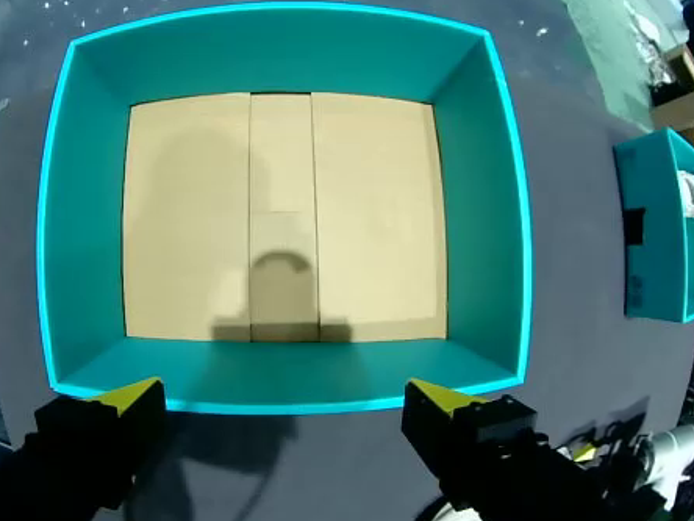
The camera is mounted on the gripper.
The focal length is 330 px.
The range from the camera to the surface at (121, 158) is twenty-nine centimetres.
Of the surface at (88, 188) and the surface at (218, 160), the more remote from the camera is the surface at (218, 160).
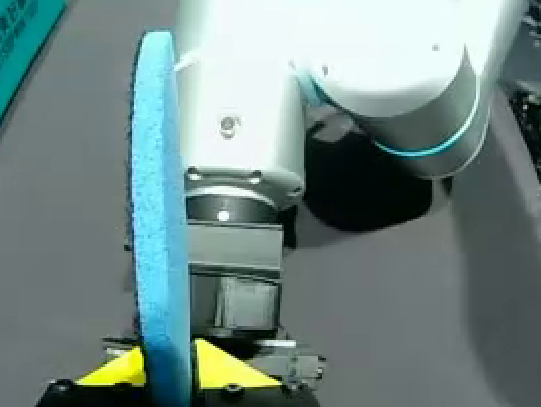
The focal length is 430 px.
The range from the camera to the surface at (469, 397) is thirty centimetres.
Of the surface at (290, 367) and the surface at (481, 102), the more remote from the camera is the surface at (481, 102).
